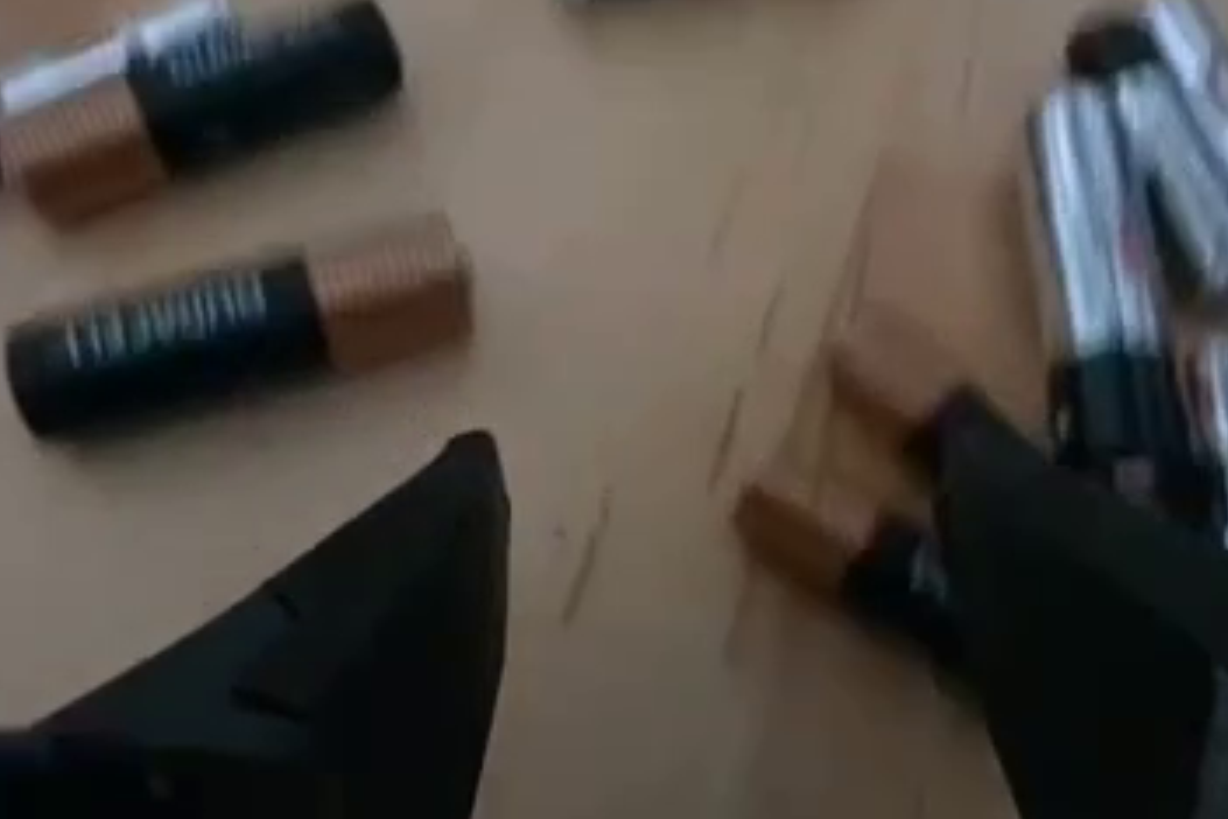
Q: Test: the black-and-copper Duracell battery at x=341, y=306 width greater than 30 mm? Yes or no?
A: No
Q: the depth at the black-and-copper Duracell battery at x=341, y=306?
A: Approximately 12.1 cm.
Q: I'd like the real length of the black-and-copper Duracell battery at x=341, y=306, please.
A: Somewhere around 4.8 cm.
